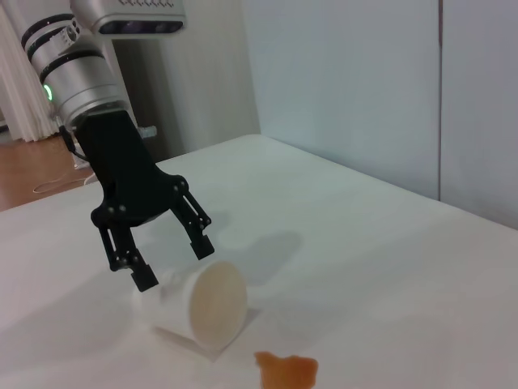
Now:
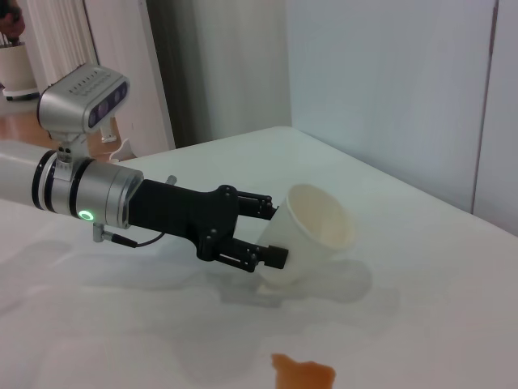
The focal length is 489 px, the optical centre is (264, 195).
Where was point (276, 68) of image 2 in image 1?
[240, 79]
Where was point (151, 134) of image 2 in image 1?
hidden
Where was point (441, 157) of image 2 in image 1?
[404, 148]
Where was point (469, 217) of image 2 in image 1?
[436, 203]
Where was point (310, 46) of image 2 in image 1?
[269, 53]
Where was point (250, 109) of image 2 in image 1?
[218, 122]
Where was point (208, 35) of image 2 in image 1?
[170, 52]
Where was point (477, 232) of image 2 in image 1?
[445, 216]
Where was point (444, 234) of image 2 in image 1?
[414, 221]
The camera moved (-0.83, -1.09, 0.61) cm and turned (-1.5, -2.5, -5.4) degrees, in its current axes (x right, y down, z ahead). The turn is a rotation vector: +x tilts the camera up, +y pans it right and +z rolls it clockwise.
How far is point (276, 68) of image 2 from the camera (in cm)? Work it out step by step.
In image 1: (240, 79)
Lens distortion: small
Without the rotation = (240, 79) rotated by (1.5, 2.5, 5.4) degrees = (273, 65)
Shift in x = 273 - 276 = -3 px, too small to triangulate
Estimated depth ≈ 119.6 cm
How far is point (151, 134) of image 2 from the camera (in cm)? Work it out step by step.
In image 1: hidden, so can't triangulate
Estimated depth ≈ 209.0 cm
